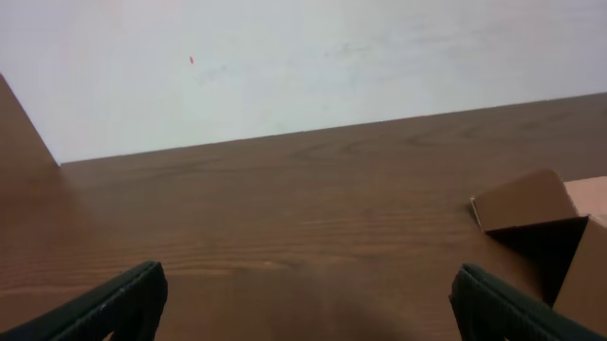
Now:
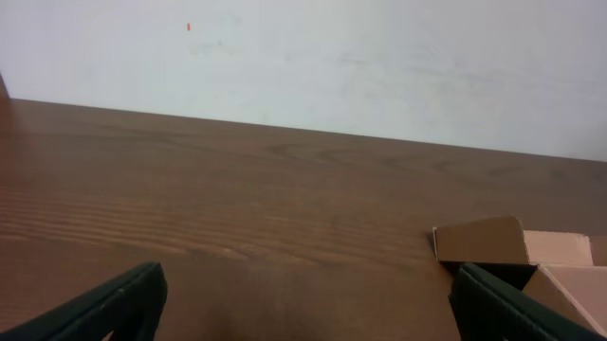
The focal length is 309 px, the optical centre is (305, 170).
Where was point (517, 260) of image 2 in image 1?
[565, 215]
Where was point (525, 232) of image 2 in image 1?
[567, 183]
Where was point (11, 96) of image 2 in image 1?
[58, 161]
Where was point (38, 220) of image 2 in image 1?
[96, 267]
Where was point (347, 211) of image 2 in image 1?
[379, 200]
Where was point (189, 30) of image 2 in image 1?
[192, 63]
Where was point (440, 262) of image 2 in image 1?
[486, 233]
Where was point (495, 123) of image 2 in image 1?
[519, 74]
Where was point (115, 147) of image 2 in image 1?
[150, 187]
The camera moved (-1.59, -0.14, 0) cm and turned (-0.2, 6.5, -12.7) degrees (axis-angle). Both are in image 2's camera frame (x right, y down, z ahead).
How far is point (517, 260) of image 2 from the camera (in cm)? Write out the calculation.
In image 1: (565, 215)
Lens distortion: small
Corrected for the turn = (565, 215) rotated by (0.2, -6.5, 12.7) degrees = (496, 258)
Shift in x = 496 - 517 = -21 px
Pixels from centre = 496 - 305 = 191 px
Depth = (focal length * move right - pixels from centre * move ahead) / shift = (309 * (-1.59) - 191 * 0) / (-21) = (-491.31 - 0) / (-21) = -491.31 / (-21) = 23.4 cm
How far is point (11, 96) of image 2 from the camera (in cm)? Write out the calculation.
In image 1: (58, 161)
Lens distortion: small
Corrected for the turn = (58, 161) rotated by (0.2, -6.5, 12.7) degrees = (4, 95)
Shift in x = 4 - 11 = -7 px, too small to triangulate
Depth by eye ≈ 59.4 cm
